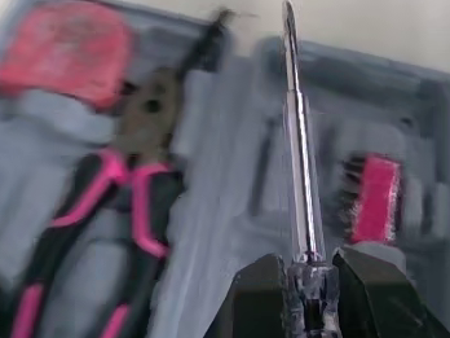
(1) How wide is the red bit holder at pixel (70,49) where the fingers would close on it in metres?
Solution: 0.057 m
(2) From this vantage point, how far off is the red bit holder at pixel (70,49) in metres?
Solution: 0.245 m
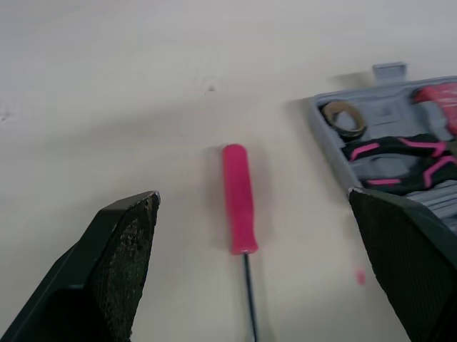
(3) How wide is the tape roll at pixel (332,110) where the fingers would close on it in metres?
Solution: 0.042 m
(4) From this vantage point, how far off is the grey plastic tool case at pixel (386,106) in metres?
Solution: 0.269 m
